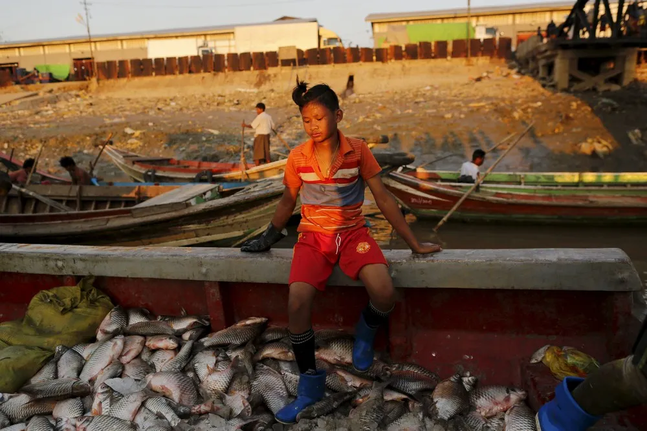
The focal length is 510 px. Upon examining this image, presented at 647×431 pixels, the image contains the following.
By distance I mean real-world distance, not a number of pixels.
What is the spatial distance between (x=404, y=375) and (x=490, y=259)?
83 cm

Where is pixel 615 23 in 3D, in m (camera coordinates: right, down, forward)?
(9.23, -6.07, 16.08)

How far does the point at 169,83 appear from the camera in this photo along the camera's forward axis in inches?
1079

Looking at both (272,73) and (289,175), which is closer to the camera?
(289,175)

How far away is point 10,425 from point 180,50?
33.1m

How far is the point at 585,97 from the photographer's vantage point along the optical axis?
16844 millimetres

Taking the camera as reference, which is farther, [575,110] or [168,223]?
[575,110]

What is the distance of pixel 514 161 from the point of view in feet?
45.2

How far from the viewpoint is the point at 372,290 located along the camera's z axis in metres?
2.61

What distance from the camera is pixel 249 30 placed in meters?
31.3

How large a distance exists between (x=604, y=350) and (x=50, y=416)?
312 centimetres

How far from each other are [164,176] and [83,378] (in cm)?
864

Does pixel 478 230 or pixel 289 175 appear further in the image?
pixel 478 230

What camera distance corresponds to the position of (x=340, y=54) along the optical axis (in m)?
25.7

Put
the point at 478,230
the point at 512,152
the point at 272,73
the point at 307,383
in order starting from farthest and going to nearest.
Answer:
the point at 272,73 → the point at 512,152 → the point at 478,230 → the point at 307,383

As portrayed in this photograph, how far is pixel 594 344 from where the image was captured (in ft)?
9.17

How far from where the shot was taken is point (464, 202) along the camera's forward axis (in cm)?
920

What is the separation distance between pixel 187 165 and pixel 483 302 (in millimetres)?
10432

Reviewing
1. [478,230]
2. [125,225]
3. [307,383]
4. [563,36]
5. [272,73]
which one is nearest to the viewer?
[307,383]

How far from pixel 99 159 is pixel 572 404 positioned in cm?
1835

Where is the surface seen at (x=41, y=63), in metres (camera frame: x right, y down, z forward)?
(-19.44, -10.49, 35.09)

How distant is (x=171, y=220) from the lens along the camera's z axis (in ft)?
21.4

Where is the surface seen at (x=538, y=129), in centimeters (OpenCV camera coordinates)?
(644, -258, 1523)
